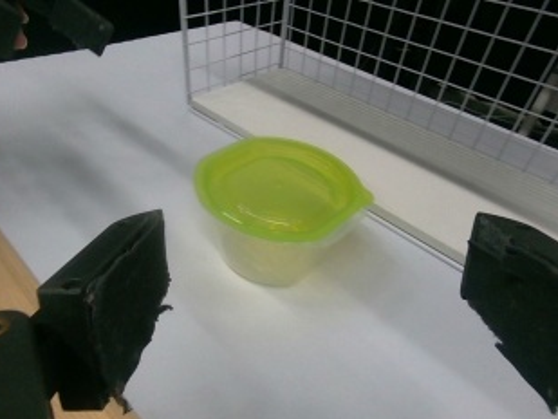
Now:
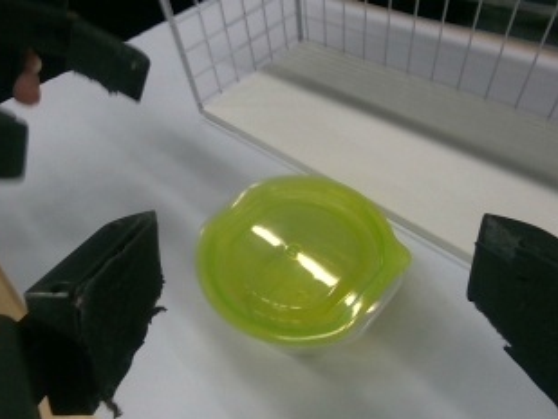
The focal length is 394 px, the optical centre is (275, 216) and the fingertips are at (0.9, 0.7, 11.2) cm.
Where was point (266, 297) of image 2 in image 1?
[254, 214]
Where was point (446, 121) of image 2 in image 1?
[397, 140]
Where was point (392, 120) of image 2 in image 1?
[355, 132]
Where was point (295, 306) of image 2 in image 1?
[278, 221]
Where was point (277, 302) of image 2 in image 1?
[263, 217]
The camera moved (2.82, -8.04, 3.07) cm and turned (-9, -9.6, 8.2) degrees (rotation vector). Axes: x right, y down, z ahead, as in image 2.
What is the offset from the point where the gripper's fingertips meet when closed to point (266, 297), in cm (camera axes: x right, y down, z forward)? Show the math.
In image 1: (254, 214)
Lens distortion: small
With the camera's turn undone = (254, 214) rotated by (9, 9.6, -8.2) degrees = (316, 150)
Shift in y = 150 − 297 = -147 px
Pixels from centre = 150 − 216 = -66 px
Depth = (focal length × move down − pixels from centre × move ahead) / shift = (394 × (-8.04) − (-66) × 3.07) / (-147) = (-3167.76 − (-202.62)) / (-147) = -2965.14 / (-147) = 20.2 cm
Right of the camera = (x − centre x) × depth / focal length = (266 − 275) × 20.2 / 394 = -0.5 cm
Down from the camera = (y − centre y) × depth / focal length = (297 − 216) × 20.2 / 394 = 4.2 cm
From the fingertips = (right, down, depth) − fingertips = (-0.5, 4.2, 20.2) − (0.9, 0.7, 11.2) = (-1.4, 3.5, 9.0) cm
Between the fingers? no
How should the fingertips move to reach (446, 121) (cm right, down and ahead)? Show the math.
In image 1: (397, 140)
Lens distortion: small
With the camera's turn undone = (397, 140) rotated by (9, 9.6, -8.2) degrees = (464, 41)
Shift in y = 41 − 121 = -80 px
Pixels from centre = 41 − 216 = -175 px
Depth = (focal length × move down − pixels from centre × move ahead) / shift = (394 × (-8.04) − (-175) × 3.07) / (-80) = (-3167.76 − (-537.25)) / (-80) = -2630.51 / (-80) = 32.9 cm
Right of the camera = (x − centre x) × depth / focal length = (446 − 275) × 32.9 / 394 = 14.3 cm
Down from the camera = (y − centre y) × depth / focal length = (121 − 216) × 32.9 / 394 = -7.9 cm
From the fingertips = (right, down, depth) − fingertips = (14.3, -7.9, 32.9) − (0.9, 0.7, 11.2) = (13.4, -8.6, 21.7) cm
Between the fingers? no
